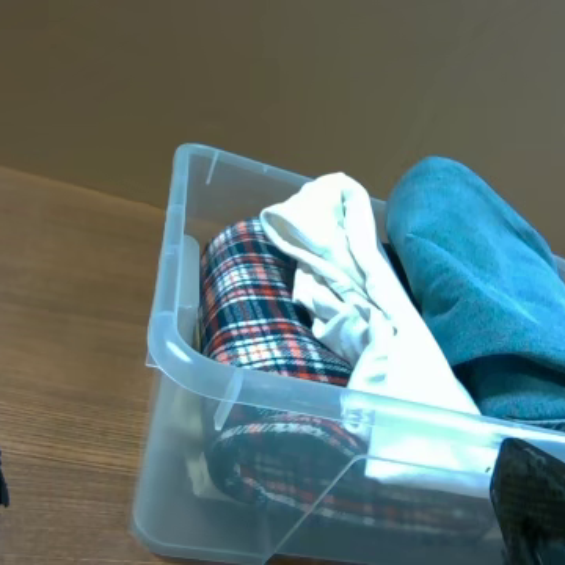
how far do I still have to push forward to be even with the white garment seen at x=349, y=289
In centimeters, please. 20.1 cm along the approach axis.
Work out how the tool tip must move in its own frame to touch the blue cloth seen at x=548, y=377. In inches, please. Using the gripper's own axes, the move from the fingertips to the blue cloth seen at x=548, y=377 is 5.9 in right, 3.3 in down and 5.5 in forward.
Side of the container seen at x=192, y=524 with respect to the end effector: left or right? Pretty sure it's left.
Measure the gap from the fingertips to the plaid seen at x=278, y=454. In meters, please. Around 0.120 m, I'd say.
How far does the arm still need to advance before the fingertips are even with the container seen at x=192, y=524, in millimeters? 97 mm or so.
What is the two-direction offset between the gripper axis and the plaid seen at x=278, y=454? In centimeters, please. Aligning the claw with the plaid seen at x=278, y=454 in the gripper frame takes 1.2 cm right and 8.3 cm down.
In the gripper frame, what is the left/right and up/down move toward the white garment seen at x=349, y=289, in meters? The in-plane displacement from the gripper axis to the white garment seen at x=349, y=289 amounts to 0.058 m right and 0.065 m down.
